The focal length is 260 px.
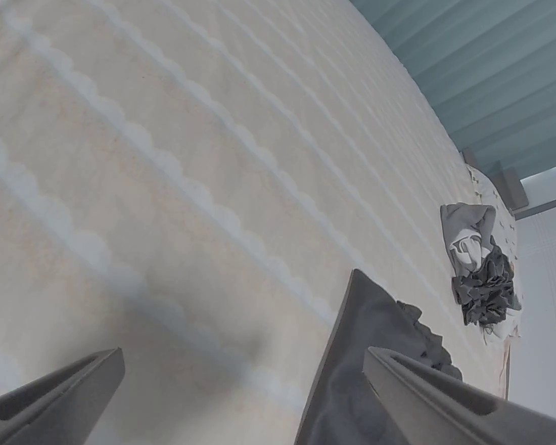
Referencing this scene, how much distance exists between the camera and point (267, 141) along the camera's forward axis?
0.243 metres

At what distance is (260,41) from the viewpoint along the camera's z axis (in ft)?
0.978

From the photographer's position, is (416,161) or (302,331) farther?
(416,161)

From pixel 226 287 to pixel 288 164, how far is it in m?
0.136

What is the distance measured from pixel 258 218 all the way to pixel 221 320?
84mm

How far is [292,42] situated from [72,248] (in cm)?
39.9

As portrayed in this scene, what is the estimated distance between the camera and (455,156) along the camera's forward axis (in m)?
1.043

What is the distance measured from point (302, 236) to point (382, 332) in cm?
12.4

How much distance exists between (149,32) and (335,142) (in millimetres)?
244

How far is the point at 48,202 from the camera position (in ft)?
0.363

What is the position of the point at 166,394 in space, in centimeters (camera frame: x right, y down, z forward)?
(-6.0, 9.7, 12.2)

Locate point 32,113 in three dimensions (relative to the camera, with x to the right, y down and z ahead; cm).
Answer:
(-14.9, -7.0, 11.3)

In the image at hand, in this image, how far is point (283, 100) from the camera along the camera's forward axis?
0.927ft

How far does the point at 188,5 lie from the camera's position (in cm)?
23.5

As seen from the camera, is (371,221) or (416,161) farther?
(416,161)

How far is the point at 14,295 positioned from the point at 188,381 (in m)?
0.107

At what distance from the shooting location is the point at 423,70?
1.247 metres

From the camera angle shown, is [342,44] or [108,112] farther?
[342,44]

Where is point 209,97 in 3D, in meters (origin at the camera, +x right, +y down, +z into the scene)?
(-0.058, -0.110, 0.212)

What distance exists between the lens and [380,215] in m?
0.349

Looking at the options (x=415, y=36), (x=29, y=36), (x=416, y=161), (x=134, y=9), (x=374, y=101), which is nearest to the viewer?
(x=29, y=36)

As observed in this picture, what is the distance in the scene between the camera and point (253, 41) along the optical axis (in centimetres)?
28.9

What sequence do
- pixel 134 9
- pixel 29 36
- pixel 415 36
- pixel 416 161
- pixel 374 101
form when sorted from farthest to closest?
pixel 415 36 → pixel 416 161 → pixel 374 101 → pixel 134 9 → pixel 29 36
